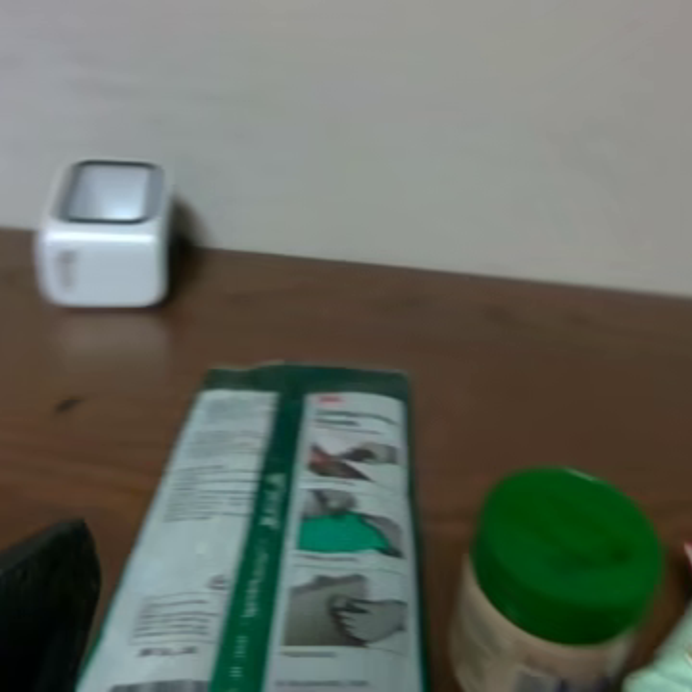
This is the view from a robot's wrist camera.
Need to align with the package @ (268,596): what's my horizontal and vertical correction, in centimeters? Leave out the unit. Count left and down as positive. [5.7, 13.4]
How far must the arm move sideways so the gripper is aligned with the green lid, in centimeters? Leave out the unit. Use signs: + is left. -5.7
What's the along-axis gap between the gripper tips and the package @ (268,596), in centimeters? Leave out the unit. 12.1
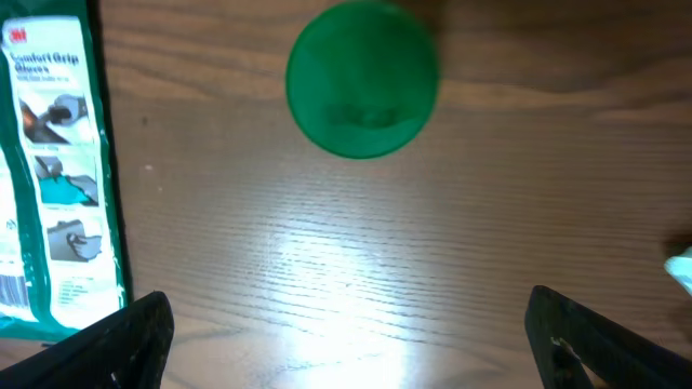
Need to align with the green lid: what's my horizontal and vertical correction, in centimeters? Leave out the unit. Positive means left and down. [-0.7, -5.6]
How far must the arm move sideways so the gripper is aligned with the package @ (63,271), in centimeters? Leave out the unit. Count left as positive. 23.0
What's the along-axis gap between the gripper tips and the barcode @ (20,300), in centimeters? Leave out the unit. 15.6
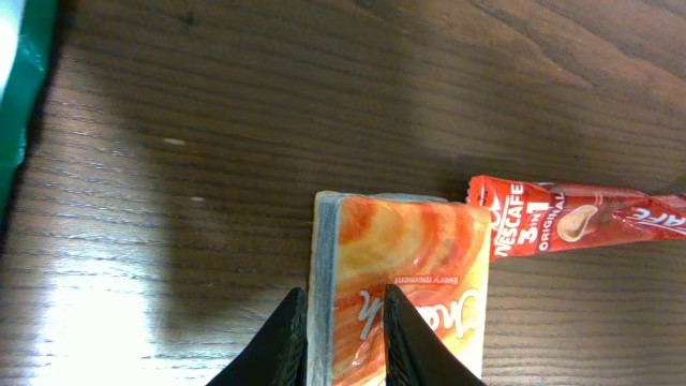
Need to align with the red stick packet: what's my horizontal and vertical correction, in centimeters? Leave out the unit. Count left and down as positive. [-7.9, -0.8]
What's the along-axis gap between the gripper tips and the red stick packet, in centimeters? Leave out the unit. 4.4
